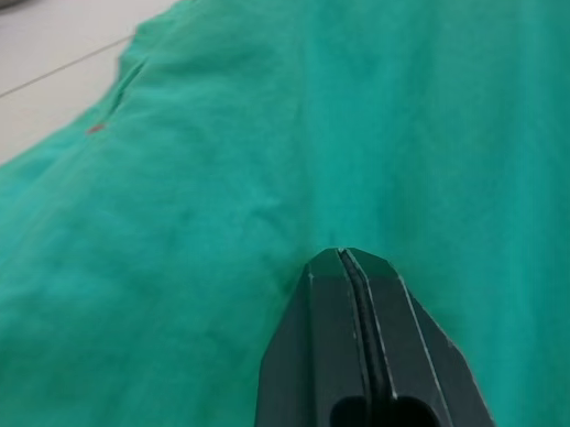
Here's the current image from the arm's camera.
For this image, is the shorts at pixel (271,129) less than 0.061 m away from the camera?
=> no
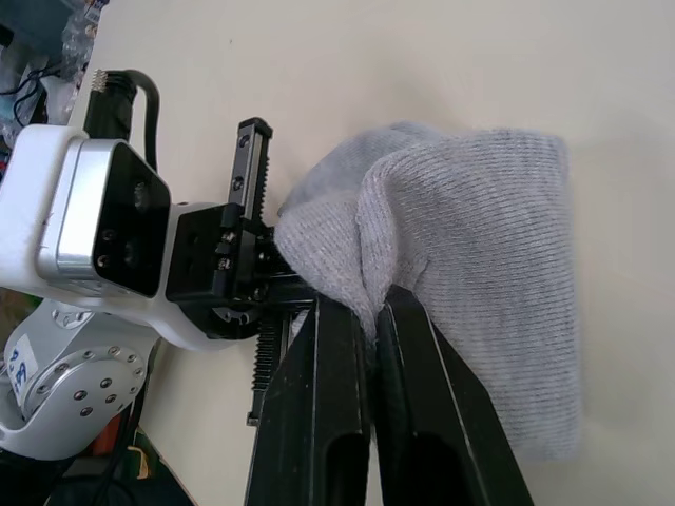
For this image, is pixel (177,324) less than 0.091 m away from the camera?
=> no
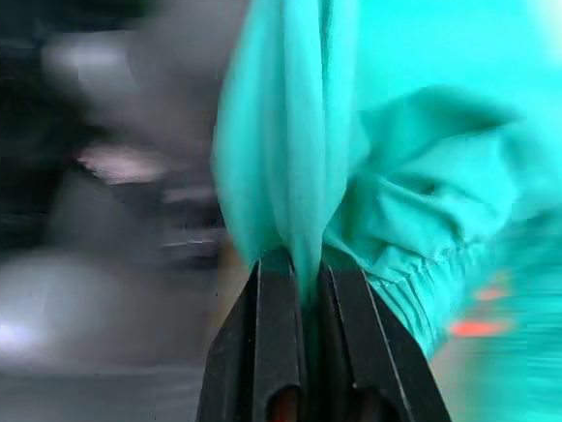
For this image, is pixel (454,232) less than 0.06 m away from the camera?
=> no
